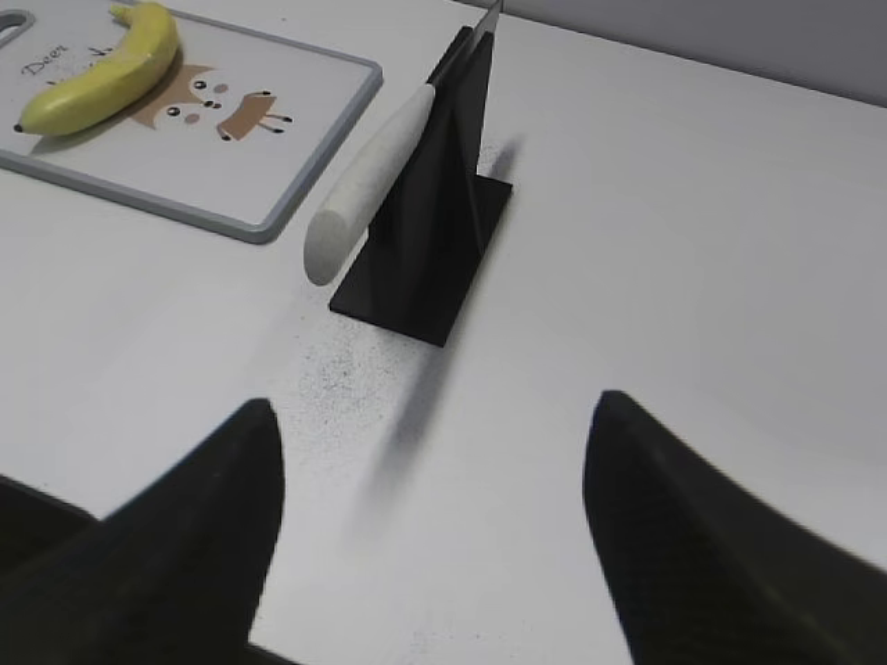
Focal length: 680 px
Q: Can you estimate how wide the knife handle at (x=352, y=204) actually is in centimetres? Use a full sentence.
A: Measured across, the knife handle at (x=352, y=204) comes to 2.1 cm.
Q: Between the banana at (x=78, y=103) and the knife handle at (x=352, y=204), which is nearer the lens? Use a full sentence.
A: Out of the knife handle at (x=352, y=204) and the banana at (x=78, y=103), closest to the camera is the knife handle.
